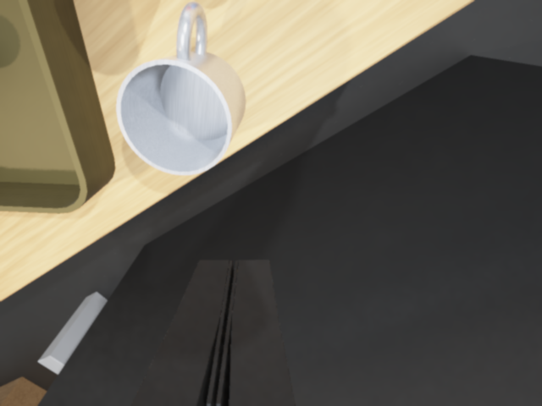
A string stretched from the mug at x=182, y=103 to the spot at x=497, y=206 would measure 50.5 centimetres.
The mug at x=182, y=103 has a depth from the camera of 30.1 centimetres.
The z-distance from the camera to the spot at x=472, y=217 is 50.5 centimetres.
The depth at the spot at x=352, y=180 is 82.5 centimetres.
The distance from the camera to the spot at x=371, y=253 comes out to 57.6 centimetres.
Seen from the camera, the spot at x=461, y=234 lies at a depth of 49.3 centimetres.
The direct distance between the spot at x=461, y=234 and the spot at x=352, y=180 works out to 36.1 centimetres.
